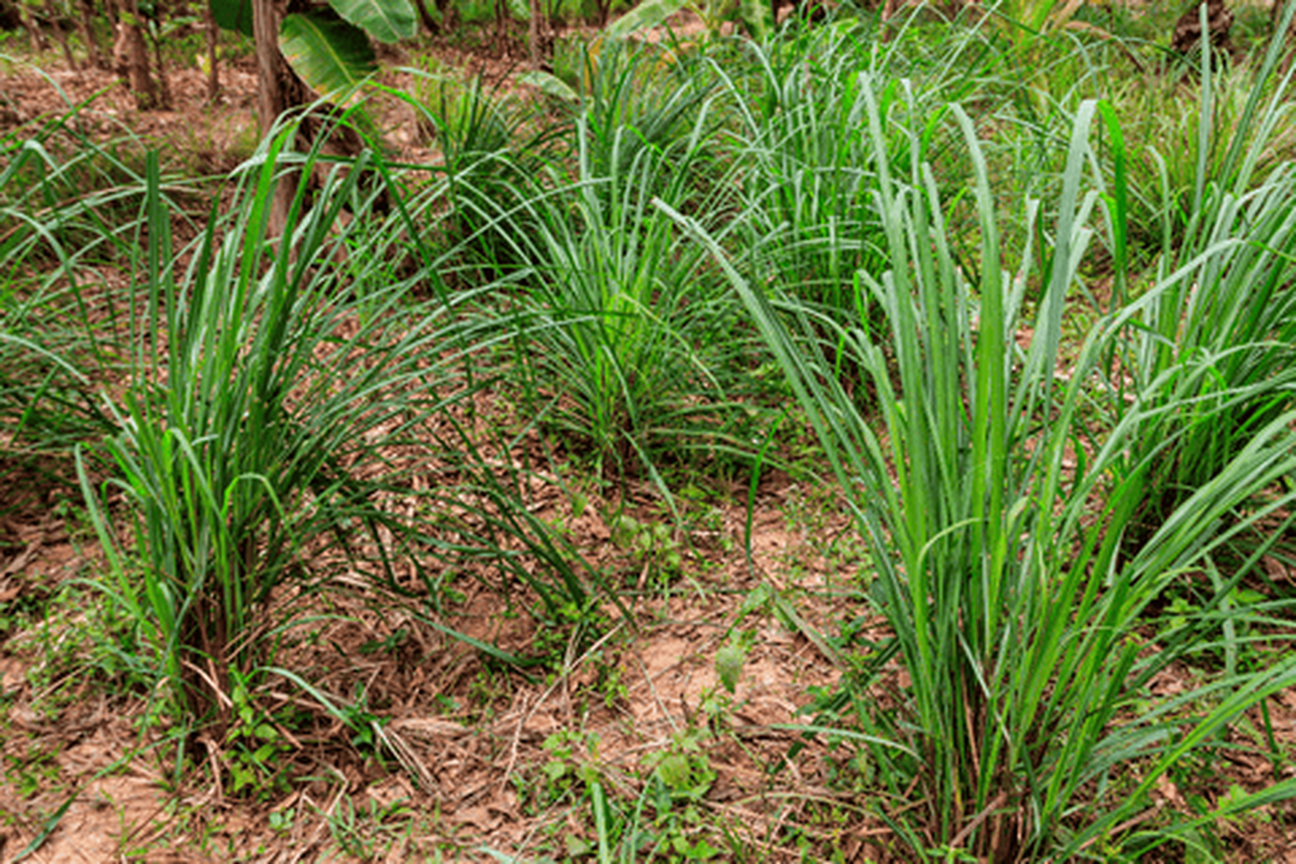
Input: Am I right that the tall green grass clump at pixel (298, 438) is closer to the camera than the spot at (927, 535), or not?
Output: nope
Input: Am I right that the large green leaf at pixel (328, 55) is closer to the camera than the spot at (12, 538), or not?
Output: nope
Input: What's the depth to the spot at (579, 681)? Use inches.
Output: 79.3
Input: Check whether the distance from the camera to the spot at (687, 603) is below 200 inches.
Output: yep
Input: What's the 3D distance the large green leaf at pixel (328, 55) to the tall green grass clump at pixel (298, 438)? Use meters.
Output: 1.782
